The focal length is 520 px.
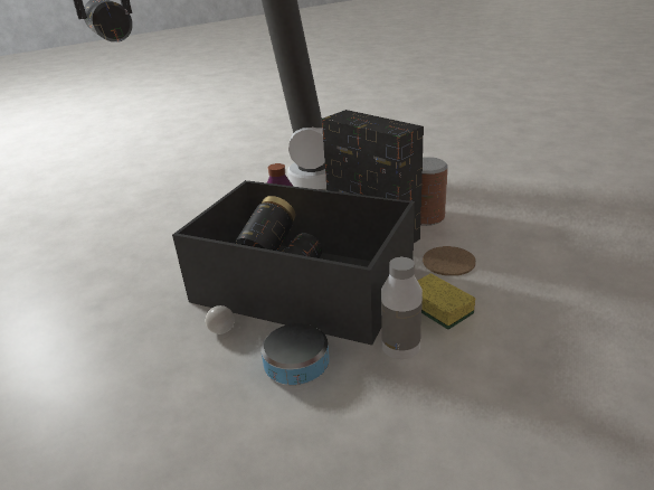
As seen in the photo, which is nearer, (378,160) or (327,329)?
(327,329)

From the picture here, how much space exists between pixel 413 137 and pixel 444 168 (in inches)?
5.45

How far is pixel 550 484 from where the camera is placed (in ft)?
1.663

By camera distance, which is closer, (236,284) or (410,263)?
(410,263)

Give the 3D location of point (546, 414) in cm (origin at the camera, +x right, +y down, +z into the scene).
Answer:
(24.6, 19.0, 58.1)

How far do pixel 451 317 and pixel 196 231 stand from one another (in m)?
0.394

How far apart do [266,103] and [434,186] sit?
1009 mm

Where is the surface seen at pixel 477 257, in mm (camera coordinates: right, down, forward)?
(252, 21, 867)

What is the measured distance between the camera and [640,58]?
2.015 metres

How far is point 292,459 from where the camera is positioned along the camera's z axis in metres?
0.553

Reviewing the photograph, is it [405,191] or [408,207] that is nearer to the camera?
[408,207]

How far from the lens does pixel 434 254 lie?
2.880ft

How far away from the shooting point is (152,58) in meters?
2.628

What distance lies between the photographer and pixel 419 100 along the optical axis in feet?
5.586

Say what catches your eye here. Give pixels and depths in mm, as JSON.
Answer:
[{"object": "box", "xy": [375, 158], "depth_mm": 844}, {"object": "jar", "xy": [268, 225], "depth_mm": 788}, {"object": "ball", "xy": [219, 319], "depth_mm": 717}]

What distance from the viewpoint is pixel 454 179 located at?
1.146 meters

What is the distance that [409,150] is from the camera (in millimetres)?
820

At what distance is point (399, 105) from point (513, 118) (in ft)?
1.174
